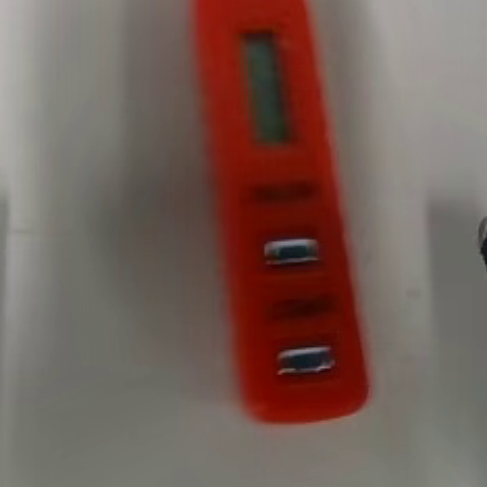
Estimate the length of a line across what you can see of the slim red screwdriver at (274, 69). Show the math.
Physical span ~ 1.5 cm
Opposite edges: (199, 82), (318, 63)
Span in pixels = sqrt((318 - 199)**2 + (82 - 63)**2) = 121 px
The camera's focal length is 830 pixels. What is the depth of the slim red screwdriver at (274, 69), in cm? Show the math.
Depth = focal length * physical span / span in pixels = 830 * 1.5 / 121 = 10.3 cm
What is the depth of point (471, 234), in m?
0.108
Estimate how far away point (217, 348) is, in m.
0.104
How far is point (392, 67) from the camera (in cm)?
11.1
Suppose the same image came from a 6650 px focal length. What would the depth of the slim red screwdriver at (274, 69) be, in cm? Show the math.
Depth = focal length * physical span / span in pixels = 6650 * 1.5 / 121 = 82.4 cm
